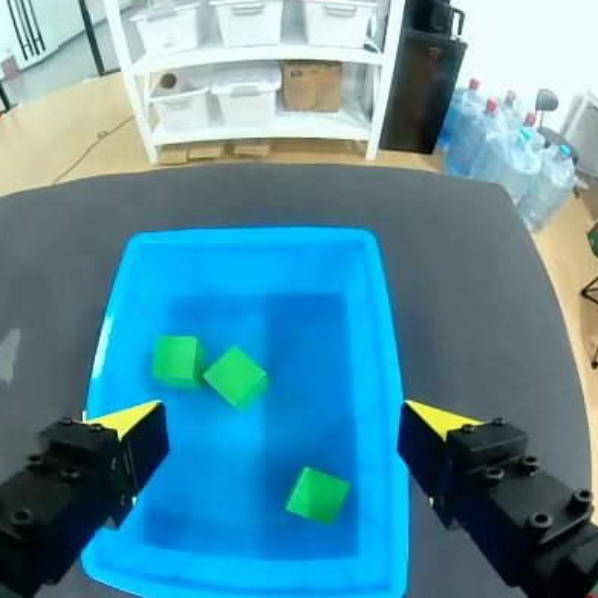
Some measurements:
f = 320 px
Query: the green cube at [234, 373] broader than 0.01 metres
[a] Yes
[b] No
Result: [a] Yes
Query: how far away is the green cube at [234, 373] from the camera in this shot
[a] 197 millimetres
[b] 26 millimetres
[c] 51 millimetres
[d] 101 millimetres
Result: [a] 197 millimetres
